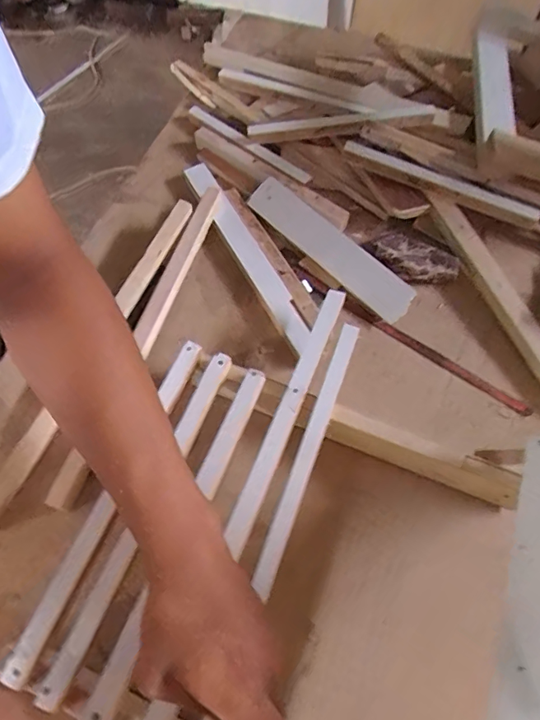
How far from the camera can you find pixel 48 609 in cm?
34.0

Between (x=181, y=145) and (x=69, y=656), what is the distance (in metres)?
0.621

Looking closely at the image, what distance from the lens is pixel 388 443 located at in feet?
1.385

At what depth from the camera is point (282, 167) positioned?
0.617 meters

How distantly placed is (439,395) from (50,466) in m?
0.404

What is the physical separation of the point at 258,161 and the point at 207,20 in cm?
210.7

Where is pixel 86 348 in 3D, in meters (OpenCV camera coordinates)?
(-0.129, -0.008, 0.326)

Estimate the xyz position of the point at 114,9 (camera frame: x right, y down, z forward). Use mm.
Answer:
(-751, -1687, 2230)

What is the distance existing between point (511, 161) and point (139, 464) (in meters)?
0.555

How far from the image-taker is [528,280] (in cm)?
57.4

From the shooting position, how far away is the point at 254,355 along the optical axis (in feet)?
1.700

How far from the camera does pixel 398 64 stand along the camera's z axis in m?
0.725

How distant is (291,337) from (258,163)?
0.273 meters

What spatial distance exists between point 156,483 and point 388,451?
222mm

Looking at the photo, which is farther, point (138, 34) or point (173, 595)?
point (138, 34)

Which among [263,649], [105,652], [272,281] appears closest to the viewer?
[263,649]

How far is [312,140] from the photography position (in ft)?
2.122

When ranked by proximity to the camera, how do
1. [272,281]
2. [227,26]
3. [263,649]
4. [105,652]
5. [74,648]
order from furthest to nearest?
[227,26] → [272,281] → [105,652] → [74,648] → [263,649]

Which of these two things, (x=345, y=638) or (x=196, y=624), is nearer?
(x=196, y=624)

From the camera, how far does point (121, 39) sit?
220.0 cm

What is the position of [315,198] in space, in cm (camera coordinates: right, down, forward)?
(5.8, -20.5, 58.9)

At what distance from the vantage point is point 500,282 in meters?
0.525

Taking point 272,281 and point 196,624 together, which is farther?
point 272,281
